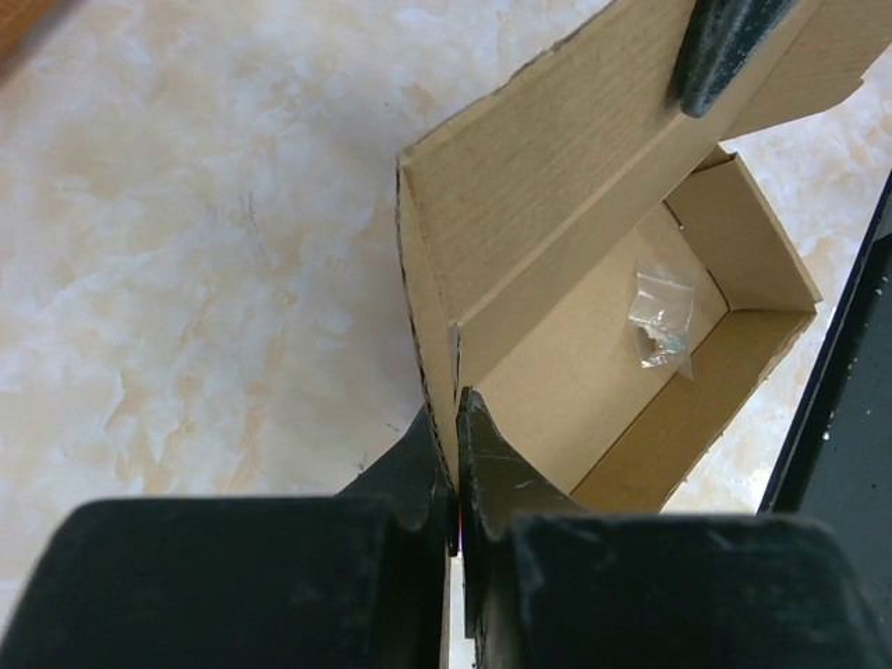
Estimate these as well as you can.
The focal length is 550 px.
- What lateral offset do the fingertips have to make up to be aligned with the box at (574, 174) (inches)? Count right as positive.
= 1.0
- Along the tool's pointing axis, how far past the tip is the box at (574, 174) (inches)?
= 0.8
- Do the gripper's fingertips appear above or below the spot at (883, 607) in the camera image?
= above
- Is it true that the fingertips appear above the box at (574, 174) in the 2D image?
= no
